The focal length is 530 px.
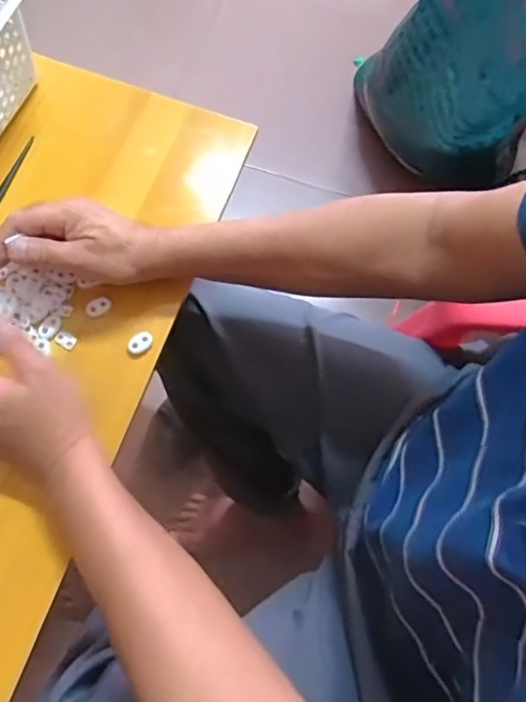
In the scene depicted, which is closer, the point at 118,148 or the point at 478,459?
the point at 478,459

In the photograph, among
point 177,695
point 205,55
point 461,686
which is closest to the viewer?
point 177,695

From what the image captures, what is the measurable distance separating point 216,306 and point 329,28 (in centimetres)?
115.4

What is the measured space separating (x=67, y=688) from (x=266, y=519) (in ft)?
1.28

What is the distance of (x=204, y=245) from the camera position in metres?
0.42

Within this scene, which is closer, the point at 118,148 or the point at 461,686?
the point at 461,686

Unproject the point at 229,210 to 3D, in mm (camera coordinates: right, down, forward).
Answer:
(-75, -303, 1087)

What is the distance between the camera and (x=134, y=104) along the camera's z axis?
520mm

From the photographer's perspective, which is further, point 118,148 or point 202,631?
point 118,148

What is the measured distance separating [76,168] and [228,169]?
0.17 metres

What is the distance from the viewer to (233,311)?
0.55 metres

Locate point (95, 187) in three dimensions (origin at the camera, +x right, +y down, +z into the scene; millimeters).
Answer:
(-186, -183, 550)

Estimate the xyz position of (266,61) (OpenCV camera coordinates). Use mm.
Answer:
(7, -860, 1459)

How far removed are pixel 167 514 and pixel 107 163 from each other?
0.56 meters

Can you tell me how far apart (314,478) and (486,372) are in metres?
0.27

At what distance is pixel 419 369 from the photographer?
547mm

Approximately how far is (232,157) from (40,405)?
1.087 ft

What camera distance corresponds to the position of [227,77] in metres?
1.51

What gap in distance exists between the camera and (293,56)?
1422mm

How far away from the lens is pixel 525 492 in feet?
0.96

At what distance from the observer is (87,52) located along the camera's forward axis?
4.991 ft

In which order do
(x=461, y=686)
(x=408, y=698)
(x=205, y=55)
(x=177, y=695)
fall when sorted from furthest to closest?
(x=205, y=55) > (x=408, y=698) > (x=461, y=686) > (x=177, y=695)

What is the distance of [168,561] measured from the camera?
0.36 metres
